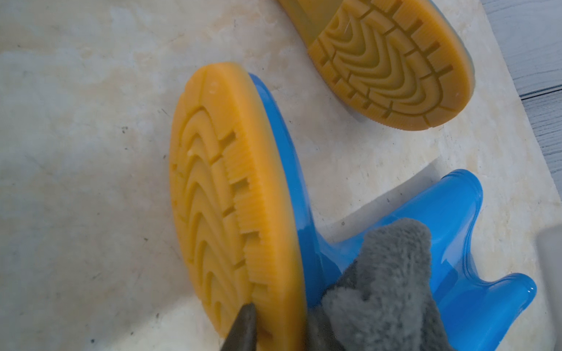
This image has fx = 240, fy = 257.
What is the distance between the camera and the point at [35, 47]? ~12 cm
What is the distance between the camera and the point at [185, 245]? ~12 cm
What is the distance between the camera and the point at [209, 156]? ~8 cm
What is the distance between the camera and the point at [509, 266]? ~31 cm
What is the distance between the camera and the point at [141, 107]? ~14 cm
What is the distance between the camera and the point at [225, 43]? ~17 cm
